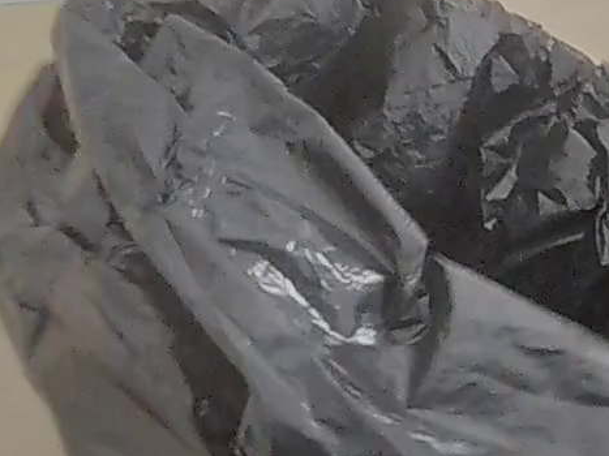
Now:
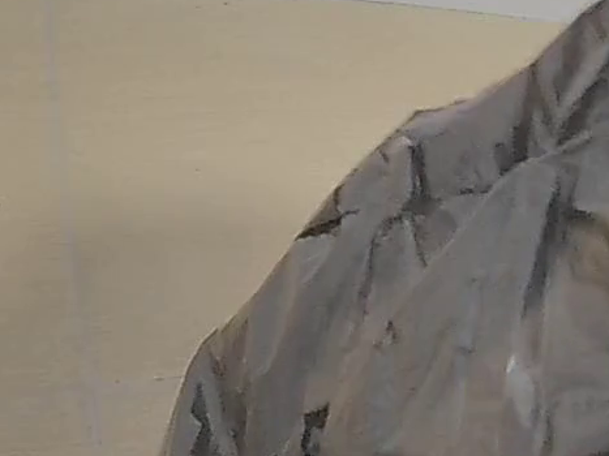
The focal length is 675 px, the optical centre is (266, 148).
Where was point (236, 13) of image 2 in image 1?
out of view
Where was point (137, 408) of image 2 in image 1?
out of view
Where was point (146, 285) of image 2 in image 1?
out of view
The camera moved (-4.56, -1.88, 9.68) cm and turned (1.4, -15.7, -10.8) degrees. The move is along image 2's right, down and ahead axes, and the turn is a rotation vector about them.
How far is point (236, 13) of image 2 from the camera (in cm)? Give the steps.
In image 1: out of view, so can't triangulate
Depth ≈ 44.2 cm
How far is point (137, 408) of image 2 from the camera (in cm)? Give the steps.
In image 1: out of view, so can't triangulate
Depth ≈ 25.6 cm
